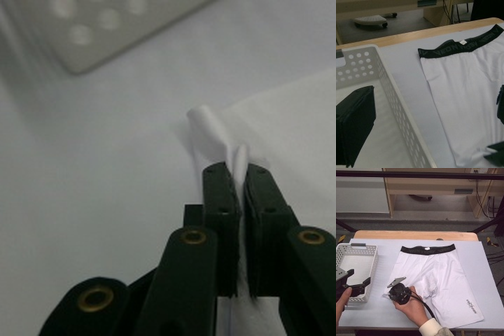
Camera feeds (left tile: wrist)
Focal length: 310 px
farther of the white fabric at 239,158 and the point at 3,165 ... The point at 3,165.
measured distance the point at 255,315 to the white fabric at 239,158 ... 1.9 inches.
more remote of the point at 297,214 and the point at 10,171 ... The point at 10,171.
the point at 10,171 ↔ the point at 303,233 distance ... 5.3 inches.
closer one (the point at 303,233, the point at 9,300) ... The point at 303,233.
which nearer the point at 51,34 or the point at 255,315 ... The point at 255,315.
